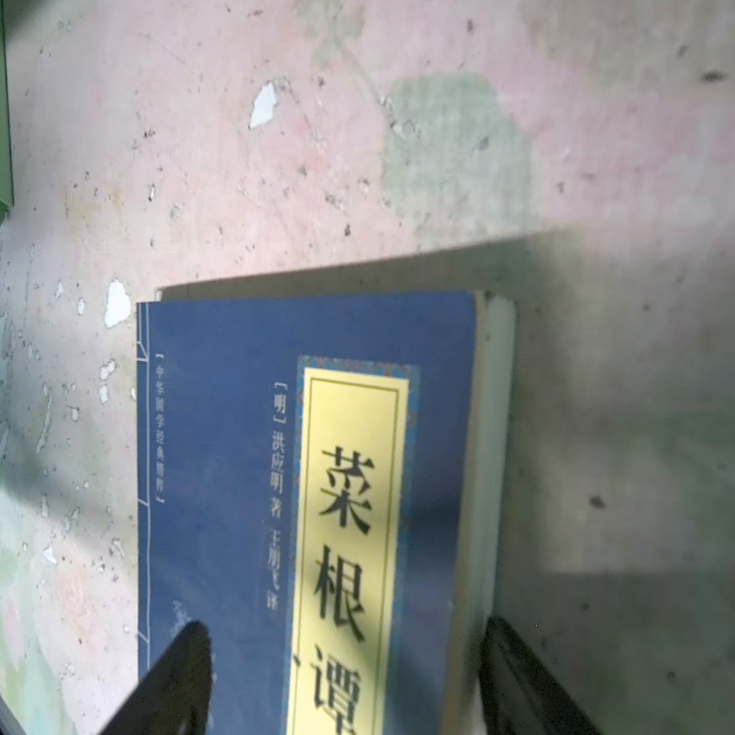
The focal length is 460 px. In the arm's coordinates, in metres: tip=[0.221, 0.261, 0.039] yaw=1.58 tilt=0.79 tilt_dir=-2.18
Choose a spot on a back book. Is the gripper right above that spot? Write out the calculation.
Back book: pixel (323, 412)
Going straight down, the gripper lands at: (344, 635)
Gap right in the image ≈ -0.007 m
Gap up in the image ≈ 0.043 m
Image right, in the arm's axes = (cos(yaw), sin(yaw)) = (cos(1.58), sin(1.58)) = (-0.009, 1.000)
Image up, in the arm's axes = (-sin(yaw), cos(yaw)) = (-1.000, -0.009)
Move = gap right × image right + gap up × image up = -0.007 × (-0.009, 1.000) + 0.043 × (-1.000, -0.009) = (-0.043, -0.007) m
Target = tip + move = (0.221, 0.261) + (-0.043, -0.007) = (0.178, 0.254) m
Length of the move = √((-0.043)² + (-0.007)²) = 0.044 m
Lined up (within 0.02 m)? 0.044 ≥ 0.02, so no
